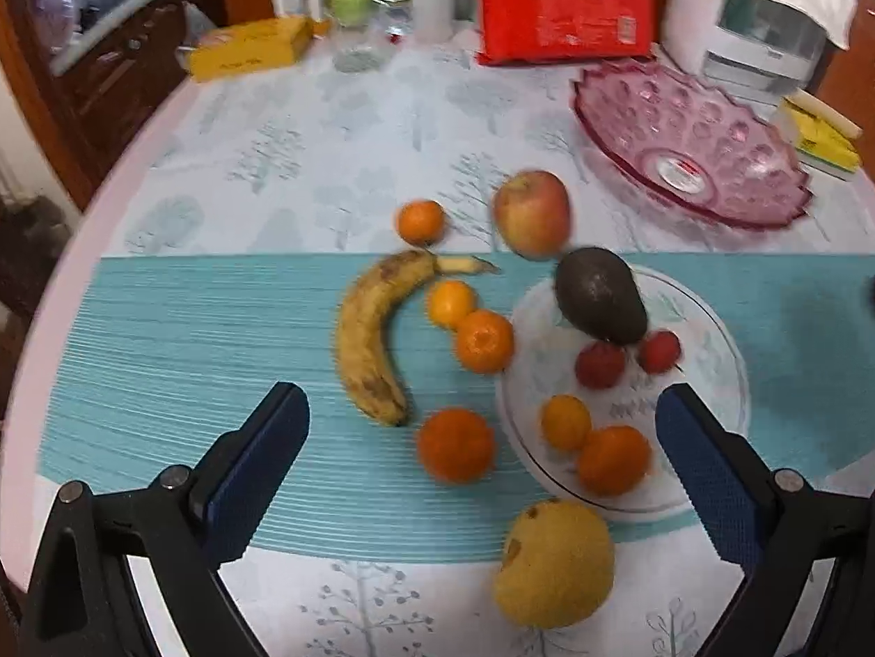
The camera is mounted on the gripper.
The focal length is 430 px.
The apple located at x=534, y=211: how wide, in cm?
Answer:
approx. 6.2cm
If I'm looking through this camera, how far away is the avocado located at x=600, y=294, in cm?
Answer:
approx. 27.7cm
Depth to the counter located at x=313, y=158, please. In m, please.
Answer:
approx. 0.408m
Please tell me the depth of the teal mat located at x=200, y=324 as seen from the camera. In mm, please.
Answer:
approx. 288mm
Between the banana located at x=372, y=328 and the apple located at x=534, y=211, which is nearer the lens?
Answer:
the banana
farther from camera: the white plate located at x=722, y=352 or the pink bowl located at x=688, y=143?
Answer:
the pink bowl
